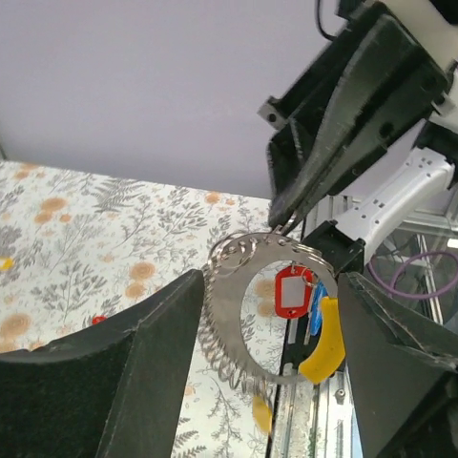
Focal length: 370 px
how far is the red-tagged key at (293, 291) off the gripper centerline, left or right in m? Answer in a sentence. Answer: Taken left-right from the claw, the red-tagged key at (293, 291) is located 0.012 metres right.
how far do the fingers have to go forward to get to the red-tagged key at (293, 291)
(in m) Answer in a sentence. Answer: Counting only the direction the gripper points, the red-tagged key at (293, 291) is ahead of the jaw tips by 0.028 metres.
